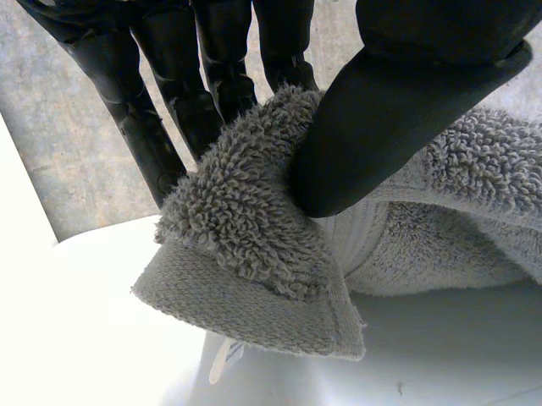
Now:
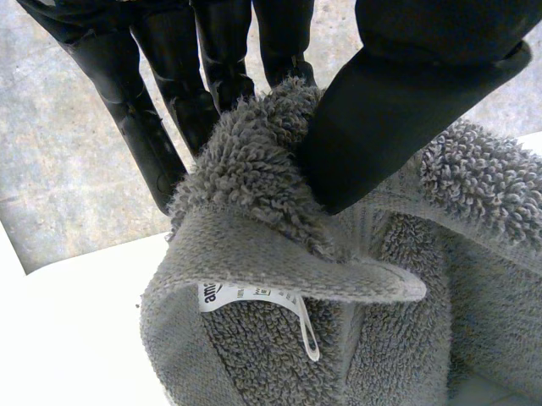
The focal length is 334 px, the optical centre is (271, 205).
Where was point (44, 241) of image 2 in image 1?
[75, 211]
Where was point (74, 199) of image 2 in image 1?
[104, 169]
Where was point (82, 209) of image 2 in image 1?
[112, 180]
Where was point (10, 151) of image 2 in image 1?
[43, 120]
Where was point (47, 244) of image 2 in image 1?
[78, 213]
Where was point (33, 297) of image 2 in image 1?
[66, 263]
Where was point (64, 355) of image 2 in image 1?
[97, 318]
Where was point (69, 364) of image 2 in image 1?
[101, 327]
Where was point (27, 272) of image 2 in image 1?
[59, 240]
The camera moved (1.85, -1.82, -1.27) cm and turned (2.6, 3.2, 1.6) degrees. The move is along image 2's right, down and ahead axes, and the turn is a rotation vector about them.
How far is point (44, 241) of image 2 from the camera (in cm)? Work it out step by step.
Same point in image 1: (75, 211)
Lens distortion: small
With the camera's turn undone = (75, 211) rotated by (-2.6, -3.2, -1.6) degrees = (49, 233)
Parallax in y = 233 - 241 = -8 px, too small to triangulate
Depth ≈ 62.3 cm
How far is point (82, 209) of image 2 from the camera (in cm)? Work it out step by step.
Same point in image 1: (112, 180)
Lens distortion: small
With the camera's turn undone = (112, 180) rotated by (-2.6, -3.2, -1.6) degrees = (88, 200)
Parallax in y = 200 - 209 = -9 px, too small to triangulate
Depth ≈ 62.6 cm
